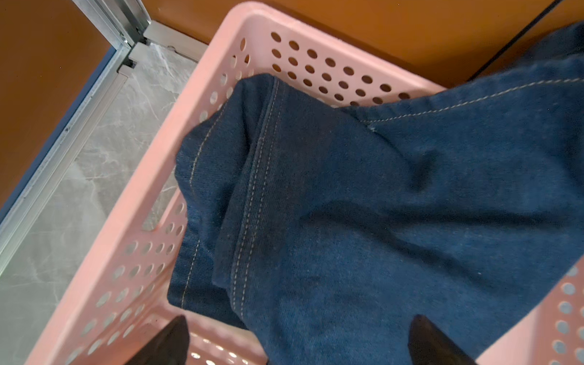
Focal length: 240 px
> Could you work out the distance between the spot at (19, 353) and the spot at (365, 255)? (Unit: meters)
0.278
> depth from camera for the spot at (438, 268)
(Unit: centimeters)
16.3
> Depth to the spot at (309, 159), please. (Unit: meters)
0.166
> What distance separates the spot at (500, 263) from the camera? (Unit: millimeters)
164
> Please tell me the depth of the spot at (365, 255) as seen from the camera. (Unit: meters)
0.159
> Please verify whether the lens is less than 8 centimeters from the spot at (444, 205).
No.
